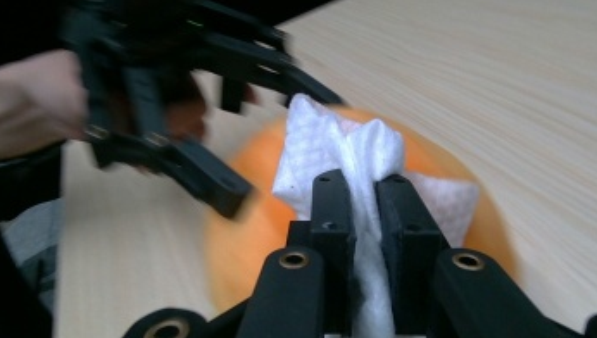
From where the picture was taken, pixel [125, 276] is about 256 mm away.
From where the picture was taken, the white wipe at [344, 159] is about 116 mm away.
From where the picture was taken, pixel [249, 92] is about 228 mm away.
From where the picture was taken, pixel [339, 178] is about 99 mm away.
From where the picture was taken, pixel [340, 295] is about 76 mm away.
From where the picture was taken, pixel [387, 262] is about 84 mm away.
